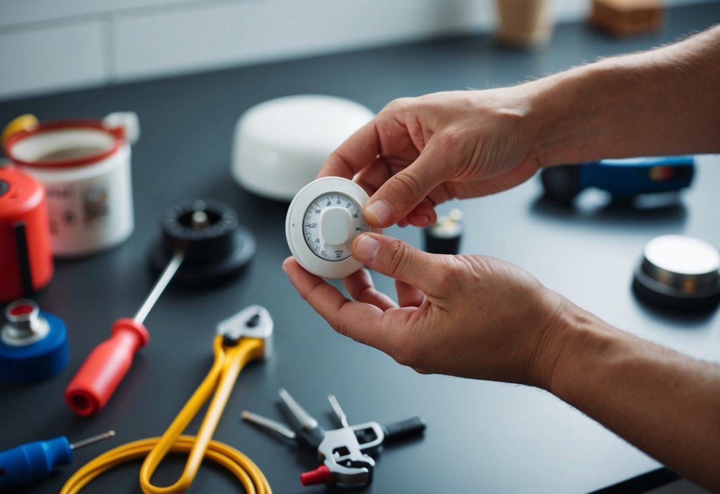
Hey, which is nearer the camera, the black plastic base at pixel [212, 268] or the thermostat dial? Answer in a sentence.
Pretty sure it's the thermostat dial.
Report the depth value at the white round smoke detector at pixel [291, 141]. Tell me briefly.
Roughly 0.919 m.
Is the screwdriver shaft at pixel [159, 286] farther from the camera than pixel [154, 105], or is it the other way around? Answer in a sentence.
The farther one is pixel [154, 105].
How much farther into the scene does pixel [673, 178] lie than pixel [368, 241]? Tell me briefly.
Just about 0.235 m.
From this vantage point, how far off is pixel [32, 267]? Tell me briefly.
Roughly 0.811 m from the viewpoint.
